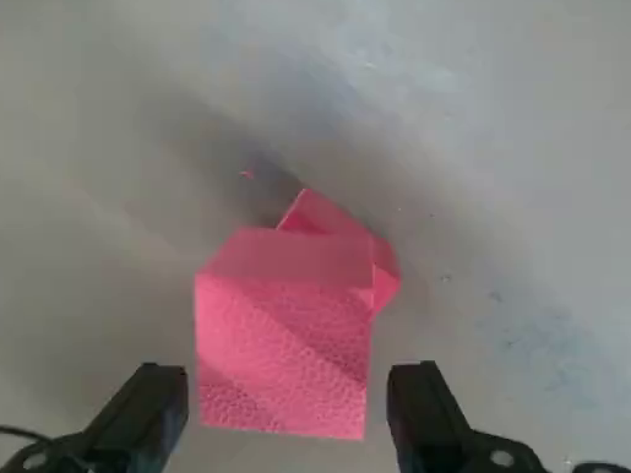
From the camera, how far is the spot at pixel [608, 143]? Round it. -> 25 cm.
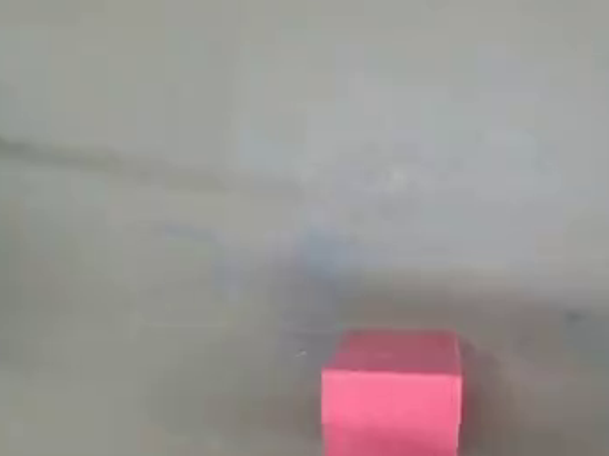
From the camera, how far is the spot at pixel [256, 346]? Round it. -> 43 cm.
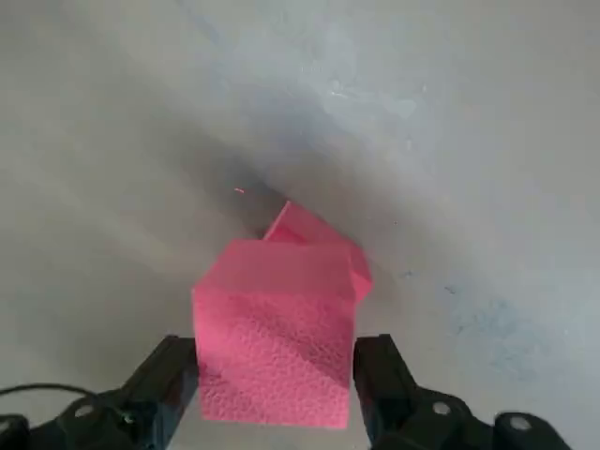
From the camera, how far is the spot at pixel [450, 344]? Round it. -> 27 cm.
